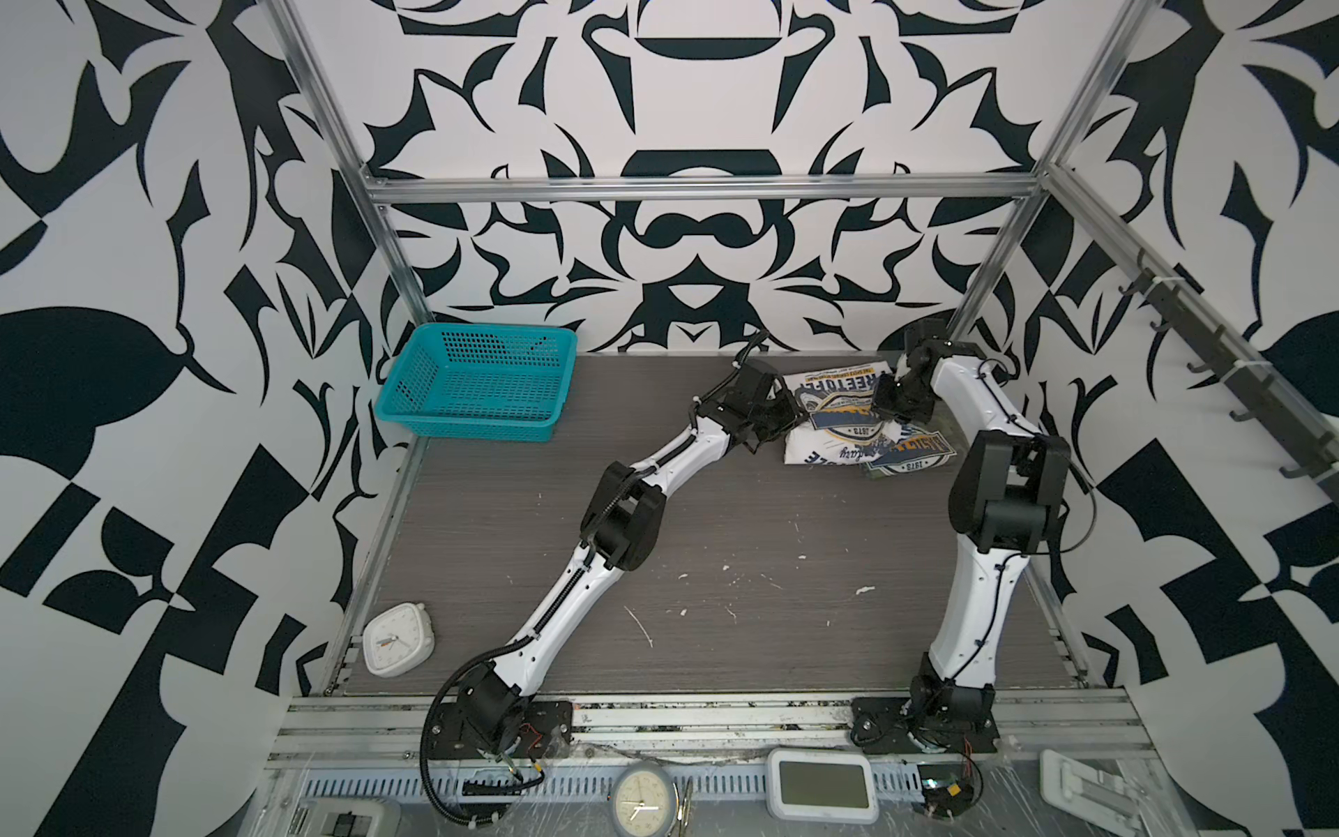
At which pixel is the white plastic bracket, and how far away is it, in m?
(1058, 774), 0.703 m
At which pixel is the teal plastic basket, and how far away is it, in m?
(484, 381), 1.184 m
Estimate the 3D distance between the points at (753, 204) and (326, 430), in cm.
85.3
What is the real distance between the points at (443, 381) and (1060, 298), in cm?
121.4
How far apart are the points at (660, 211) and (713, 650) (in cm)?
78.0
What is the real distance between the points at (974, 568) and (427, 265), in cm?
109.2
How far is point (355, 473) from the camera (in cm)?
95.3
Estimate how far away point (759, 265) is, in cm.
110.1
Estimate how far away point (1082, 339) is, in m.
0.86
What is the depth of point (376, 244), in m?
1.02
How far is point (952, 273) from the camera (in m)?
1.12
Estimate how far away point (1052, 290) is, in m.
0.94
